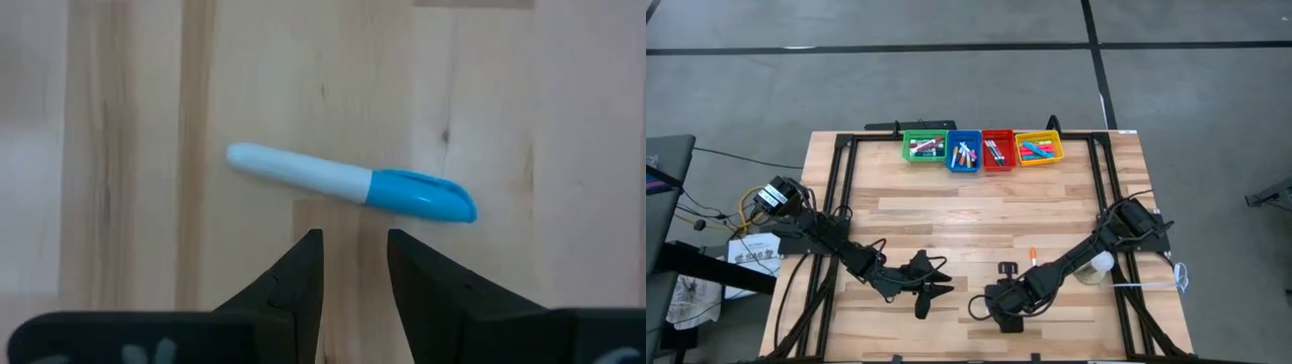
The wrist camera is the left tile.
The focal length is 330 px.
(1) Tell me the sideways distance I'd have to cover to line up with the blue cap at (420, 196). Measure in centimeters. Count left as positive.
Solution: -2.2
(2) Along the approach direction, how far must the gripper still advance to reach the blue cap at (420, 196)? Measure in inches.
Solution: 0.3
